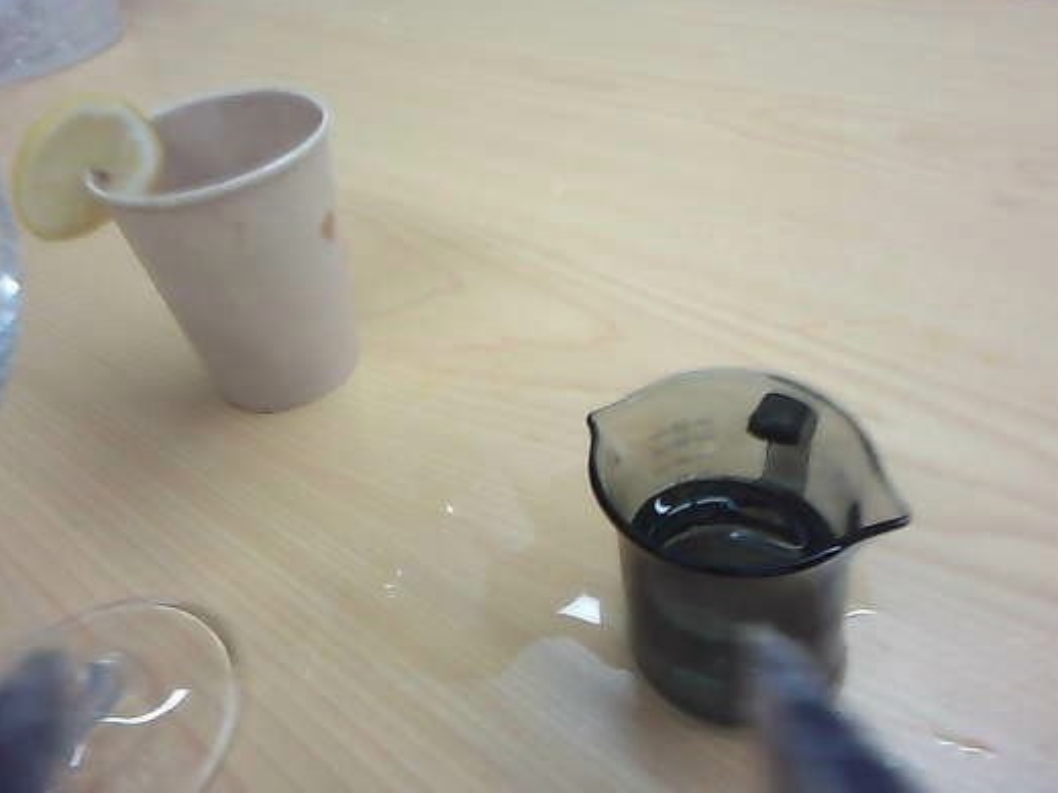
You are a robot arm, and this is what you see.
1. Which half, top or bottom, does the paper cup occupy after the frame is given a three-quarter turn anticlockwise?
Top
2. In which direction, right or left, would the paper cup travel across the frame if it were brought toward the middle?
Right
